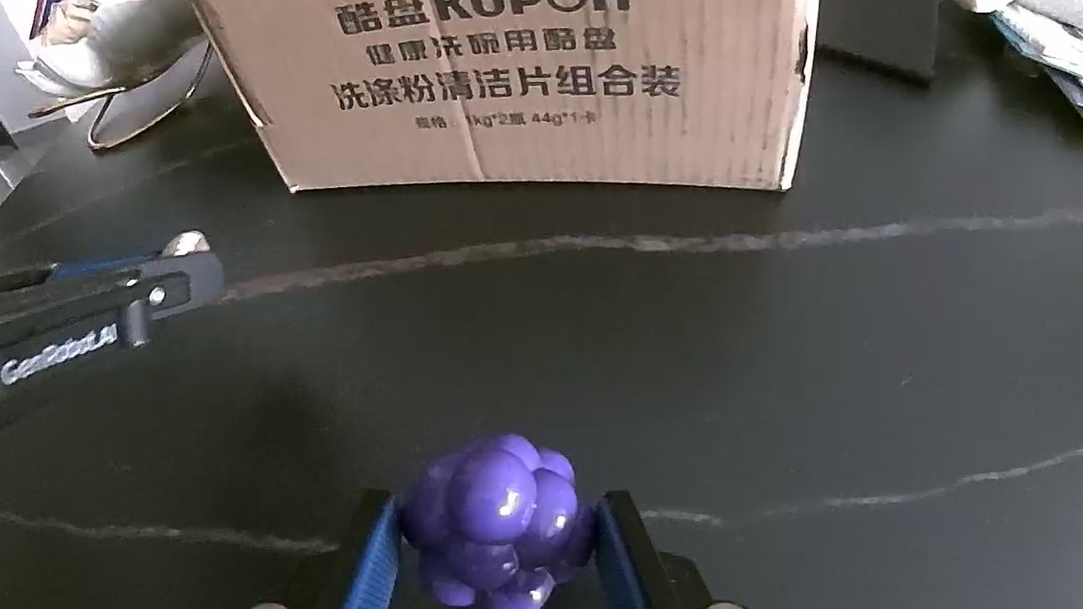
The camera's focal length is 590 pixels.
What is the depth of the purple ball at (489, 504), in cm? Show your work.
Physical span ~ 1.7 cm
Opposite edges: (485, 543), (496, 449)
Span in the image = sqrt((496 - 485)**2 + (543 - 449)**2) = 95 px
Depth = focal length * physical span / span in the image = 590 * 1.7 / 95 = 10.6 cm
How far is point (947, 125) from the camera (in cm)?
22.7
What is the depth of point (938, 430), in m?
0.15
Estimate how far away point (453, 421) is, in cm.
18.9
